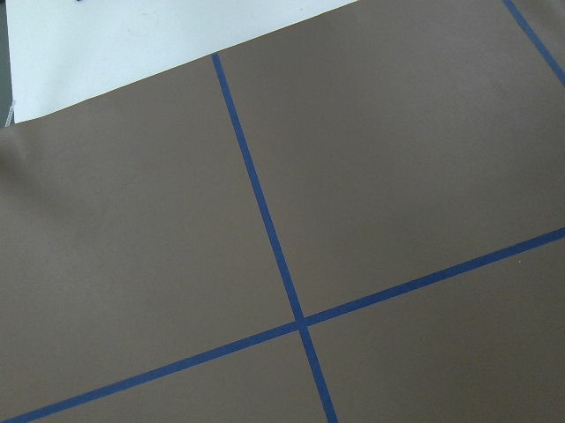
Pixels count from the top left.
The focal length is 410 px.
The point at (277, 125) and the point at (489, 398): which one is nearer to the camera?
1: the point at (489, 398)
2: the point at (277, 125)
1: the point at (489, 398)
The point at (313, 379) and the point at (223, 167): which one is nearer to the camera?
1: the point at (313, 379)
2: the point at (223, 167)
1: the point at (313, 379)
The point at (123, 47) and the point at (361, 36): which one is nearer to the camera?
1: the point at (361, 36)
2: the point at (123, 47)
1: the point at (361, 36)
